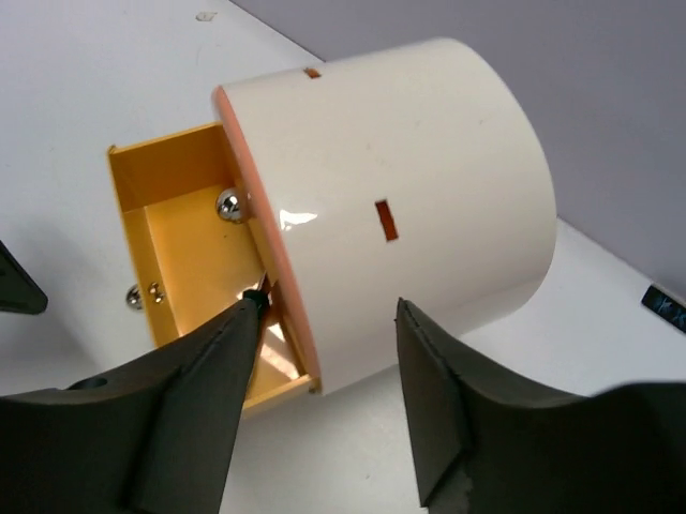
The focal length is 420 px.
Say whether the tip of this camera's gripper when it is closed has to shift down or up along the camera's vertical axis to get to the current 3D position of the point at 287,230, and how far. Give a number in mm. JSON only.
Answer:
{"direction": "up", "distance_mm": 33}

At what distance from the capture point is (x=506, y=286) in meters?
0.272

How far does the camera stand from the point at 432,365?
0.092 metres

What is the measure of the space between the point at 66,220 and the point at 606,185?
1.987 feet

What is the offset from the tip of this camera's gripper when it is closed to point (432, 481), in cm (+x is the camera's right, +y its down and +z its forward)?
(2.6, 3.2, -5.7)

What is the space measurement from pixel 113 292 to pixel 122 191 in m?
0.166

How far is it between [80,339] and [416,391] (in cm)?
42.8

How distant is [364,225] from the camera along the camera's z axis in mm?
224

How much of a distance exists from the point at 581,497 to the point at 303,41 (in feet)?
2.252

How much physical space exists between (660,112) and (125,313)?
0.545 m

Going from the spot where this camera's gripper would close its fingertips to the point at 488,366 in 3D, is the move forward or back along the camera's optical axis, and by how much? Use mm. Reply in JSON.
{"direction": "back", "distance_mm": 61}

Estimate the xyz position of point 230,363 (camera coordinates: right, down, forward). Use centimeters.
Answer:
(-3.1, 2.8, 11.7)

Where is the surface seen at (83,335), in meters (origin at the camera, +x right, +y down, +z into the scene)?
(-0.268, 0.074, 0.427)

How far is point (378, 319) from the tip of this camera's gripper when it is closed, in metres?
0.099

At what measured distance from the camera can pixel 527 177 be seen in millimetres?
255

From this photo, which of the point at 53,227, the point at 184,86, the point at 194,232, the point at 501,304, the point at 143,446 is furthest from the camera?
the point at 184,86

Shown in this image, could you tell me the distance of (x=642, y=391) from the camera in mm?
34

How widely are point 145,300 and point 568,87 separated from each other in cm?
42.2

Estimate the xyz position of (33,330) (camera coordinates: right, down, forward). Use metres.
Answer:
(-0.319, 0.069, 0.428)

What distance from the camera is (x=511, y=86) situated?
0.444m

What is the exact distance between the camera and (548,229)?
0.866 ft

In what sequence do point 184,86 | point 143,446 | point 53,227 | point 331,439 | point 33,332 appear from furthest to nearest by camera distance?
point 184,86
point 53,227
point 33,332
point 331,439
point 143,446

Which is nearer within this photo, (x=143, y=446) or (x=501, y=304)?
(x=143, y=446)

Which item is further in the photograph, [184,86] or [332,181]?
[184,86]

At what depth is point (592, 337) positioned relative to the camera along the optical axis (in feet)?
1.470

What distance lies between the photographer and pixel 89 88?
1.873 feet

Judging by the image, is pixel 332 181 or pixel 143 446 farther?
pixel 332 181
